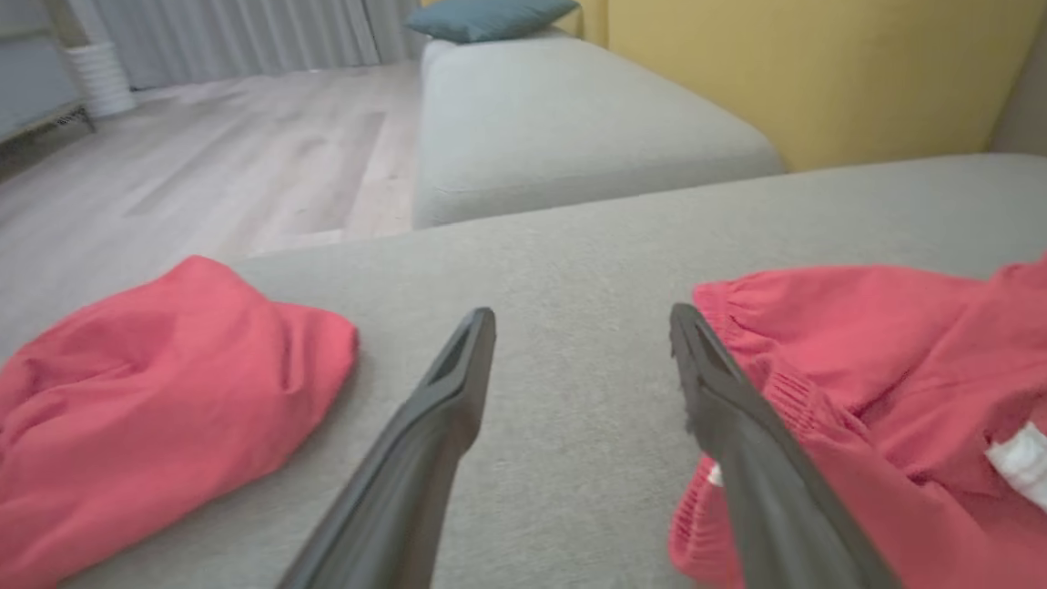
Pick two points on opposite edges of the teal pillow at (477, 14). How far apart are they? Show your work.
Physical size: about 63.9 cm
Edge pixels: (407, 21), (578, 6)
Apparent size = sqrt((578 - 407)^2 + (21 - 6)^2) = 172 px
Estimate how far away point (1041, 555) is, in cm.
15.6
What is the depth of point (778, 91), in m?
0.724
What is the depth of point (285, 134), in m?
1.929
